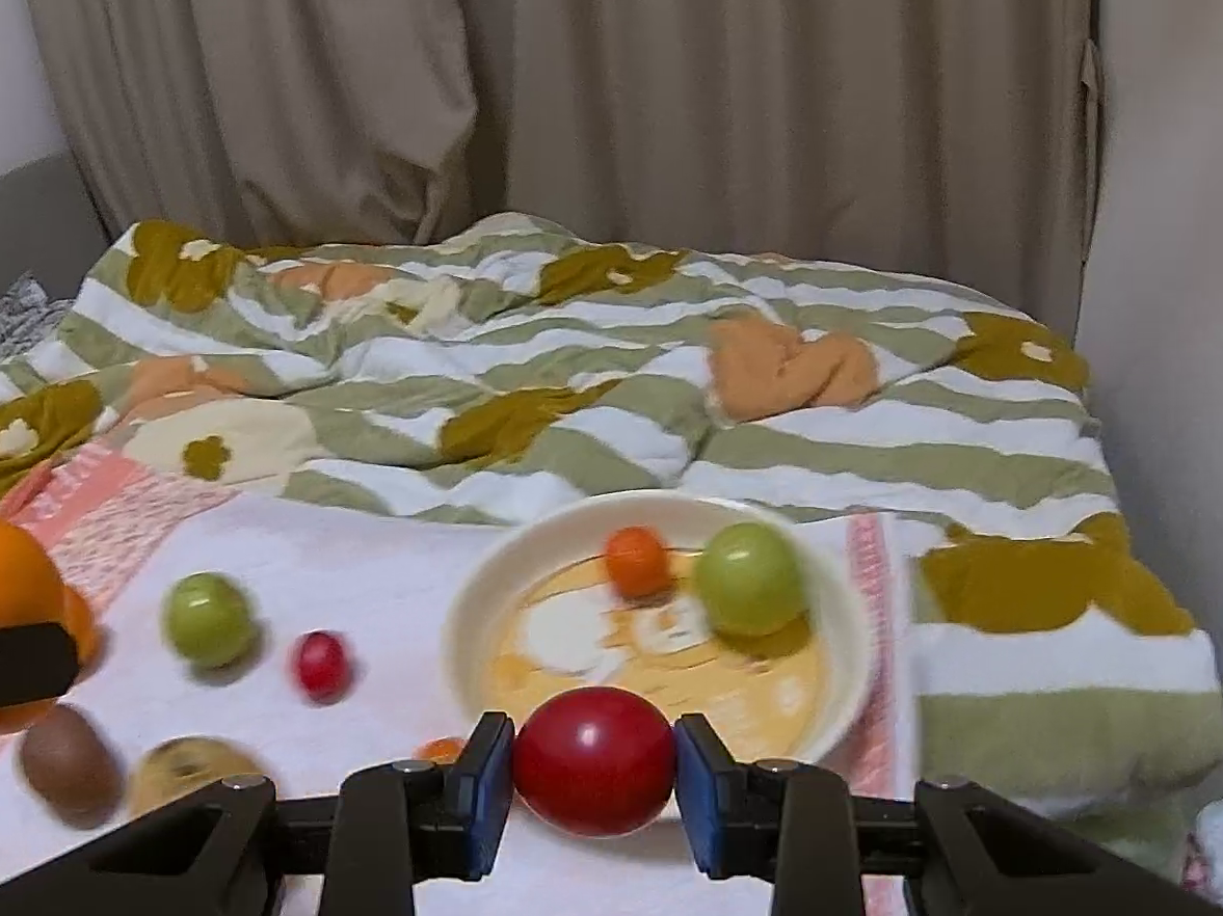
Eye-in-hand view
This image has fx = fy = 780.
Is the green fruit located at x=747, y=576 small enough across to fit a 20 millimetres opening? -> no
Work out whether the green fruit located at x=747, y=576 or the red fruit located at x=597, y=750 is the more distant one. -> the green fruit
